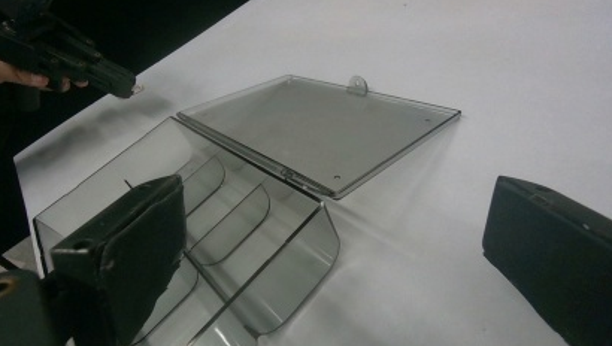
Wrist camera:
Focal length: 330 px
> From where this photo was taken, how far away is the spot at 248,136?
28.9 centimeters.
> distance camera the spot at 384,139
22.9 centimeters.
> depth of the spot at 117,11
56.6 centimeters.
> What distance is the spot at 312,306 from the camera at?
16.2 centimeters.
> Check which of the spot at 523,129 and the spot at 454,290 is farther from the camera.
The spot at 523,129.
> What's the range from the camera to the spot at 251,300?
13.9 centimeters.
